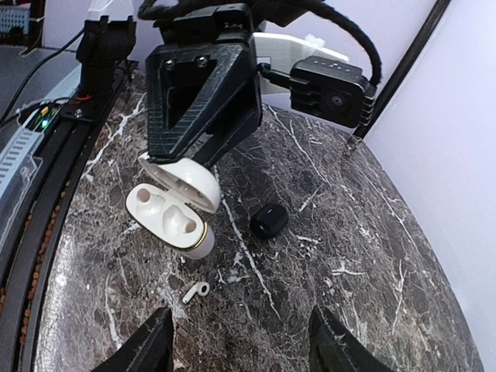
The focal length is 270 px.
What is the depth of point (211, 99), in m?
0.130
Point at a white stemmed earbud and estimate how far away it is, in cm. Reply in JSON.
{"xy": [202, 288], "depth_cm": 25.6}
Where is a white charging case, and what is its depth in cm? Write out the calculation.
Pixel: (160, 211)
Edges: (164, 240), (189, 159)
Apparent size = sqrt((189 - 164)^2 + (240 - 159)^2) = 85 px
True size: about 4.1 cm
Depth = focal length * true size / apparent size = 270 * 4.1 / 85 = 13.0 cm
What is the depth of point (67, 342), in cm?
16.7
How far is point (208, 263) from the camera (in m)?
0.285
